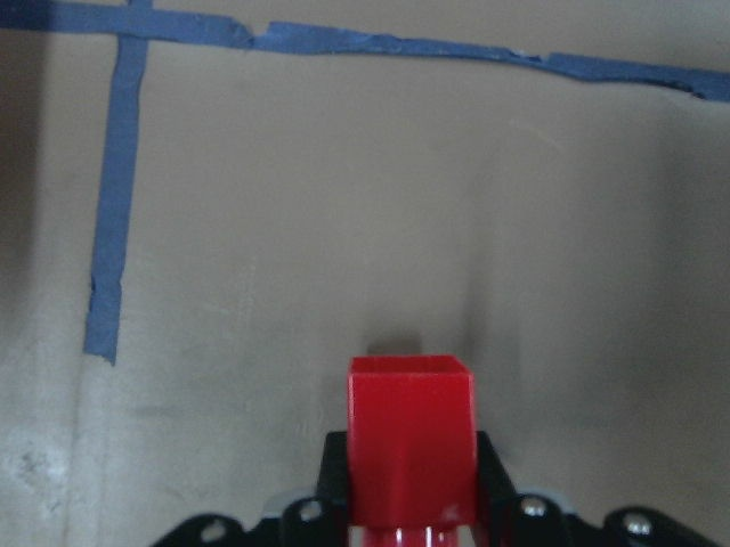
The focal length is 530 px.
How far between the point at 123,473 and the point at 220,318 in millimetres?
58

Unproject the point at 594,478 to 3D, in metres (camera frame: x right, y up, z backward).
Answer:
(0.075, -0.067, -0.174)

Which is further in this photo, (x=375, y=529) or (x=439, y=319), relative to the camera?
(x=439, y=319)

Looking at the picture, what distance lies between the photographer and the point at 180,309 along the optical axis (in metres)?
0.169

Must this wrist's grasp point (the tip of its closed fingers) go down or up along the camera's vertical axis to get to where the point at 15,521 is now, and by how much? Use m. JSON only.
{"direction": "down", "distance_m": 0.021}

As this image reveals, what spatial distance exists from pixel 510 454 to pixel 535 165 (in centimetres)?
9.5

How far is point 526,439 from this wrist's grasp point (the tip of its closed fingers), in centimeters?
4.2

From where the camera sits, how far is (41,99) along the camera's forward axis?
168mm

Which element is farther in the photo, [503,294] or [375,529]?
[503,294]

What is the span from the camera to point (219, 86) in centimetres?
17.0

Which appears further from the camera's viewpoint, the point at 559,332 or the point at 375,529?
the point at 559,332

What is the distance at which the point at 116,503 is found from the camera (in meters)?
0.168

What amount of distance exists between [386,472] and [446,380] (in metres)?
0.027

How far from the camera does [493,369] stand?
173mm

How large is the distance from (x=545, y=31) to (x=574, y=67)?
0.050 ft

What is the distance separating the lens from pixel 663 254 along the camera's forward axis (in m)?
0.175

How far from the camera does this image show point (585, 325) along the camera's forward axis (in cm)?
17.4

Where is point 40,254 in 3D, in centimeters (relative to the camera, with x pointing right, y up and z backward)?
(-10.4, 0.6, -16.8)

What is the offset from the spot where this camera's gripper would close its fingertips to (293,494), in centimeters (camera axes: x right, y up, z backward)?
(-3.5, -1.2, -0.8)

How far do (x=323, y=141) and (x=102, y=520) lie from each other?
14.0 centimetres

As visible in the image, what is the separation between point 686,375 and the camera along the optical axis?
6.89 inches

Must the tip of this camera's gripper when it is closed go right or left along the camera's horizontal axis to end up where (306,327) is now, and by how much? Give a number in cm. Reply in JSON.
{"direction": "left", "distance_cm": 3.1}

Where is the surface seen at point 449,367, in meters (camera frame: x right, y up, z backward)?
(0.022, -0.025, -0.143)

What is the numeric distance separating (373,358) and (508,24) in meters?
0.117

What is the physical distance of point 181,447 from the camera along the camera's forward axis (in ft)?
0.554
